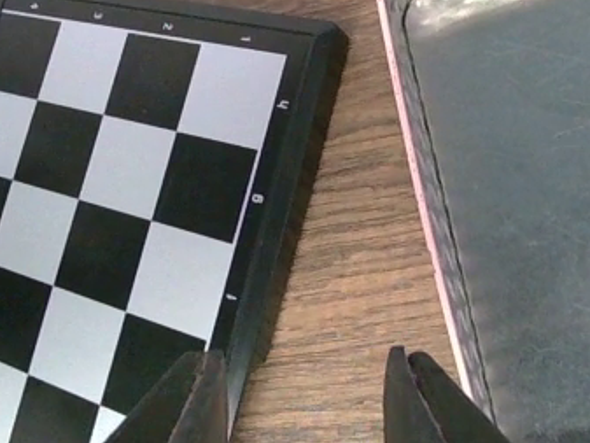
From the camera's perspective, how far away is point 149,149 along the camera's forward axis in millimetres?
237

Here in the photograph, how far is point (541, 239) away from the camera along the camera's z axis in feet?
0.672

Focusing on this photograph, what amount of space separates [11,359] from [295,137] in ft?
0.424

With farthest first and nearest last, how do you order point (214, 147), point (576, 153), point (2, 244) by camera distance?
point (2, 244) > point (214, 147) > point (576, 153)

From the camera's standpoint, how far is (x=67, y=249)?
244 millimetres

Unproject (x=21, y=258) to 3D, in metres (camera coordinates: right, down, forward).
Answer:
(-0.099, 0.013, 0.250)

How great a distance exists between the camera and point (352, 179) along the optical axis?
228 mm

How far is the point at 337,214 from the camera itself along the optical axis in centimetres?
22.9

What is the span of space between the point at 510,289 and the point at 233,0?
0.464 ft

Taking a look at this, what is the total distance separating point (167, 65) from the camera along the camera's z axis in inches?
9.36

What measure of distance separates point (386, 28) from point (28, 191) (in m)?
0.149

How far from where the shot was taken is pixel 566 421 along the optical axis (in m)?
0.199

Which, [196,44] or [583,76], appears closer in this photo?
[583,76]

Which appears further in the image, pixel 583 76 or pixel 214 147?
pixel 214 147

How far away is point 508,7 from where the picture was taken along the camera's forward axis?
213 millimetres

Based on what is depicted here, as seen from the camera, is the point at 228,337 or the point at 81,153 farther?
the point at 81,153

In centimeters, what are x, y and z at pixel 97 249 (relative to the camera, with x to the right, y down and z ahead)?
(-6.9, 0.9, 24.0)

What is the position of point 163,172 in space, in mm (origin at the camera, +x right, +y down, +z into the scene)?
(-45, -17, 234)

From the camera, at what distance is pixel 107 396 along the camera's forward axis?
23.3 cm

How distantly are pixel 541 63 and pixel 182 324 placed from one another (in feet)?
0.463

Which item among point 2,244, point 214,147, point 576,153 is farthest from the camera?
point 2,244

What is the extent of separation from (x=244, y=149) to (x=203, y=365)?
13.9 centimetres

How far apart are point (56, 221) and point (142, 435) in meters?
0.190
